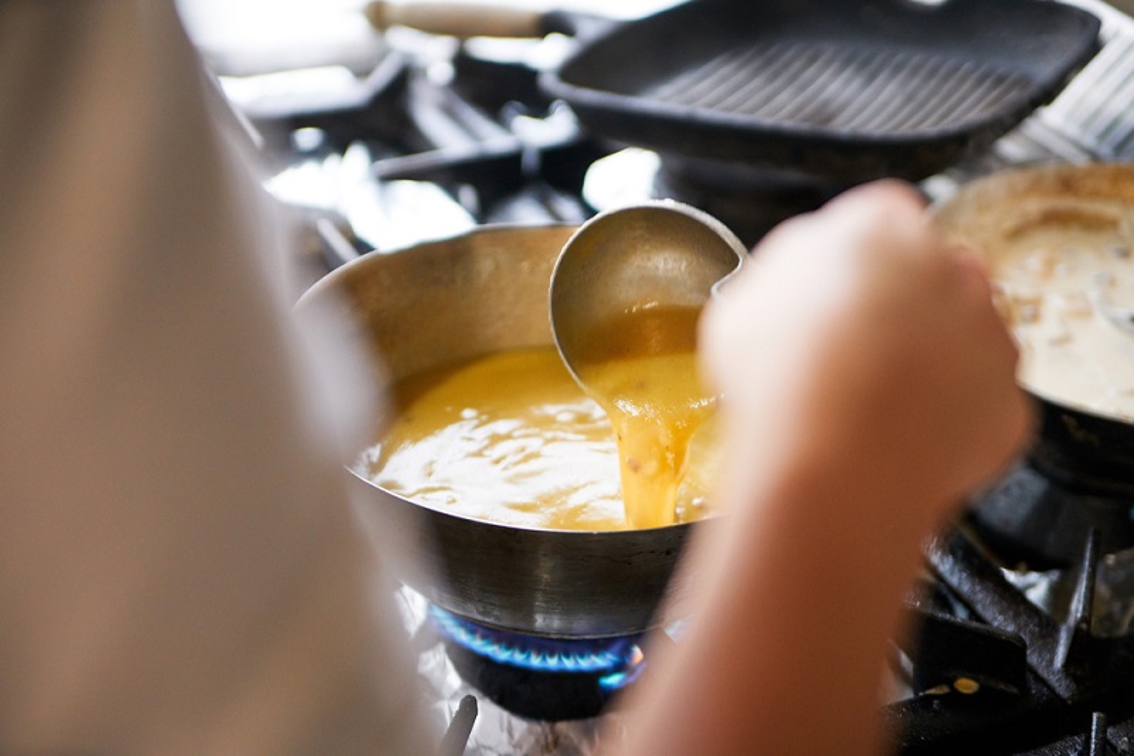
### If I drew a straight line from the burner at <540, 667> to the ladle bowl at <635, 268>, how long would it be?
Around 220 millimeters.

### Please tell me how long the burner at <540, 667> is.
Around 93 millimeters.

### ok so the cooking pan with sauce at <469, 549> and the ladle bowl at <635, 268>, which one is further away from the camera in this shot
The ladle bowl.

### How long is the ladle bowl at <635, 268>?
Around 105 millimeters.

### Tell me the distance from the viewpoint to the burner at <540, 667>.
Around 777 millimeters.

